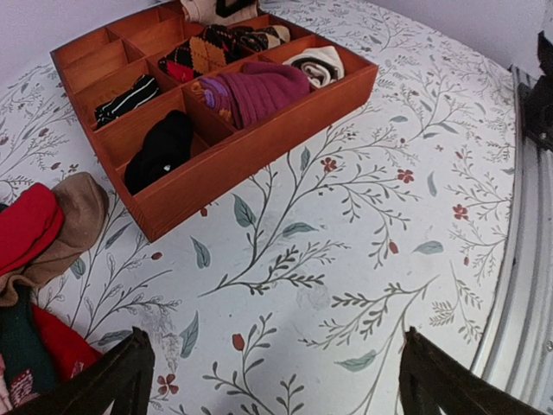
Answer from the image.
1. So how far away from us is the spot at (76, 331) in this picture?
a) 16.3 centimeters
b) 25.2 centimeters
a)
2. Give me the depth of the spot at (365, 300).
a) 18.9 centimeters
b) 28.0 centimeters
a)
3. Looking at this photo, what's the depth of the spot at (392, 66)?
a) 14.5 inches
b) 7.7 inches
a)
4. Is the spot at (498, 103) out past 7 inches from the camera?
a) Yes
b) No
a)
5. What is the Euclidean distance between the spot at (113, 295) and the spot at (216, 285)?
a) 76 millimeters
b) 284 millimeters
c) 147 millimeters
a)
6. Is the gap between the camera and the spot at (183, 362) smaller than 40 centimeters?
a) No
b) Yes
b)
